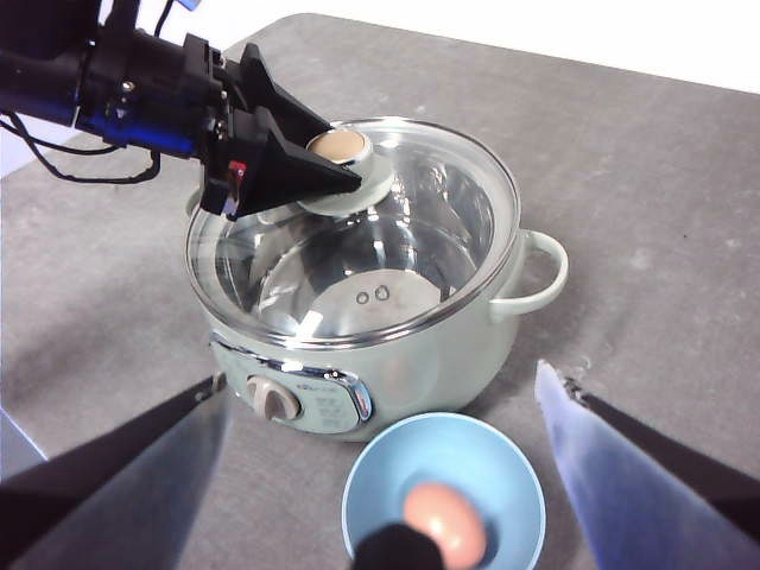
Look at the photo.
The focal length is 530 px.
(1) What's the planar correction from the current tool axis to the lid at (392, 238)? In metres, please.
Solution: 0.004 metres to the right, 0.065 metres down
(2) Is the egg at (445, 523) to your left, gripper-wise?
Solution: nope
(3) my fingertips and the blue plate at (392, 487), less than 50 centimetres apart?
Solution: yep
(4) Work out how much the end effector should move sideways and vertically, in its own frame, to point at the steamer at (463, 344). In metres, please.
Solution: 0.048 metres to the right, 0.087 metres down
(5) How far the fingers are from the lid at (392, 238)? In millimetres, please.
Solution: 357 millimetres
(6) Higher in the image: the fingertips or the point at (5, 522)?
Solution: the fingertips
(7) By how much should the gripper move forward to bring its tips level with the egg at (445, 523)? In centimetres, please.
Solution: 13.7 centimetres
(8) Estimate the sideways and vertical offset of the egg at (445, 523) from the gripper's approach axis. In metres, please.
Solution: 0.035 metres to the right, 0.182 metres down
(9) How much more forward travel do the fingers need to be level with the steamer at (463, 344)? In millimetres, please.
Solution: 187 millimetres
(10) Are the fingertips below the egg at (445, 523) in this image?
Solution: nope
